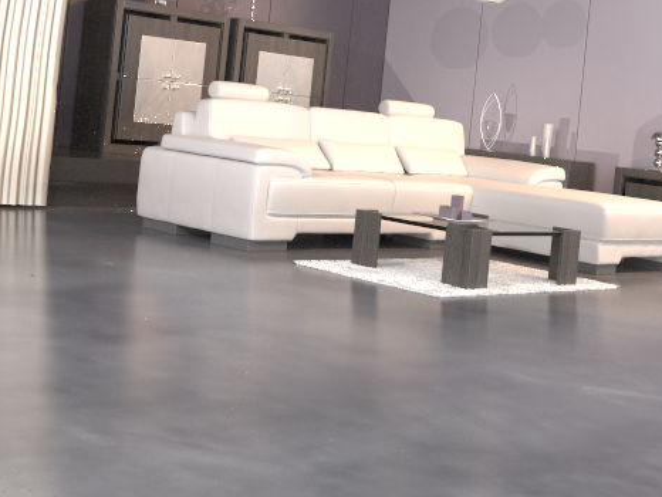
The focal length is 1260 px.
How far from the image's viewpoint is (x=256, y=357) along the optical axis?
3.85m

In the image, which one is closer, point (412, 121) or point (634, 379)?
point (634, 379)

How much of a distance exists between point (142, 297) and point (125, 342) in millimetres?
859

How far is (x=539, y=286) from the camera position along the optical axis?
6.33 m

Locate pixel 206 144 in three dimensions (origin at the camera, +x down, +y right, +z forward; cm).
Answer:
(-54, -65, 658)

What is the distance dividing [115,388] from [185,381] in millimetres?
237

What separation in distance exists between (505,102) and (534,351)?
6.11 meters

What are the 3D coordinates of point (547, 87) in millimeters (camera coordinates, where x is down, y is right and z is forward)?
(-1283, 1715, 10128)

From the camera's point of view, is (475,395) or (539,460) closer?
(539,460)

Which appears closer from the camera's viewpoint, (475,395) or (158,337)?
(475,395)

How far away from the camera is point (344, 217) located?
22.6 ft

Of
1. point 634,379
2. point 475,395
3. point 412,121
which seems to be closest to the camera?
point 475,395

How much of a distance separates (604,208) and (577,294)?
103cm

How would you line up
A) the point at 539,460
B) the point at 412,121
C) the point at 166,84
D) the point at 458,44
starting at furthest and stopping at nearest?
the point at 458,44
the point at 166,84
the point at 412,121
the point at 539,460

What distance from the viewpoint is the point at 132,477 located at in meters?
2.54

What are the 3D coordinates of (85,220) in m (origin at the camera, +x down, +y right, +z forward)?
(-0.15, -1.36, 6.98)

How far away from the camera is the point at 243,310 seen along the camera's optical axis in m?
4.65

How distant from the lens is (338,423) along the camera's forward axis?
3.18 m

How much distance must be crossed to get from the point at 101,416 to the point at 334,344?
53.7 inches

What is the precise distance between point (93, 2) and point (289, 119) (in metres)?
2.14

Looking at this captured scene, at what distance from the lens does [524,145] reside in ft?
33.8

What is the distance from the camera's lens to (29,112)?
721 cm

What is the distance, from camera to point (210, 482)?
2.58 metres
